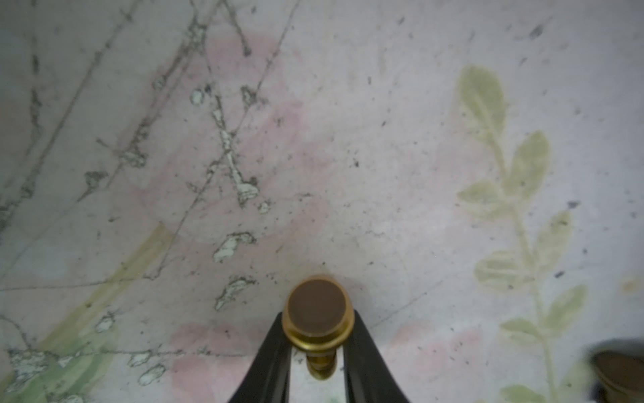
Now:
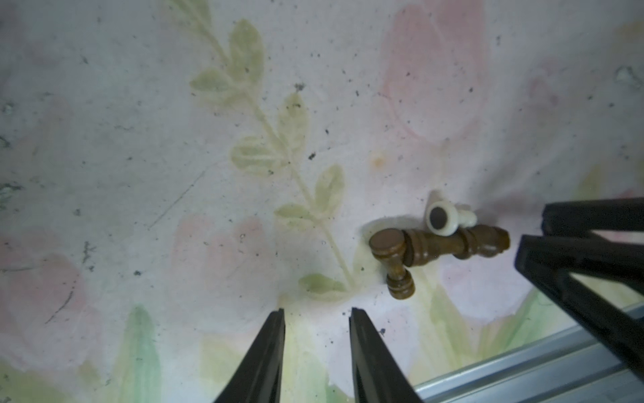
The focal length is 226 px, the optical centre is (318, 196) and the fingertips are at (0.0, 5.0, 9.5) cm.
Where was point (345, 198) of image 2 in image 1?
[578, 318]
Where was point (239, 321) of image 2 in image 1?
out of view
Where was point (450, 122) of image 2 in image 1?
out of view
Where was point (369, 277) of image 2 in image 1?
[574, 393]
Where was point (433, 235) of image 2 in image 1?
out of view
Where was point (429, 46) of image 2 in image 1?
out of view
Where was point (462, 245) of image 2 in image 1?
out of view
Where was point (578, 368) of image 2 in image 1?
out of view
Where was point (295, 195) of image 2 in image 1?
[527, 310]
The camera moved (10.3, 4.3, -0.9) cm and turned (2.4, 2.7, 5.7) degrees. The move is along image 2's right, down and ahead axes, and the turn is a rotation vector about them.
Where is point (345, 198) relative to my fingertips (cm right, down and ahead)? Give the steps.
Same point in image 1: (578, 318)
Lens distortion: small
With the camera's turn undone = (578, 318) rotated by (-2.4, -2.7, -5.7) degrees = (570, 298)
Disparity in x = 570 - 345 = 225 px
Pixels from centre = 570 - 318 = 252 px
Depth = (focal length * move right - pixels from centre * move ahead) / disparity = (226 * 10.3 - 252 * (-0.9)) / 225 = (2327.8 - (-226.8)) / 225 = 2554.6 / 225 = 11.4 cm
Right of the camera = (x - centre x) * depth / focal length = (345 - 318) * 11.4 / 226 = 1.4 cm
Down from the camera = (y - centre y) * depth / focal length = (198 - 196) * 11.4 / 226 = 0.1 cm
From the fingertips = (right, down, depth) - fingertips = (1.4, 0.1, 11.4) - (0.0, 5.0, 9.5) = (1.4, -4.9, 1.9) cm
If I closed now, would that point be between the fingertips? no
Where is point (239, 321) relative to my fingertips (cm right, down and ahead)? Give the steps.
Same point in image 1: out of view, so can't triangulate
Depth by eye: about 12.1 cm
Right of the camera: about -4.2 cm
Down from the camera: about 6.3 cm
From the fingertips = (right, down, depth) - fingertips = (-4.2, 6.3, 12.1) - (0.0, 5.0, 9.5) = (-4.2, 1.3, 2.6) cm
If I closed now, would that point be between the fingertips? no
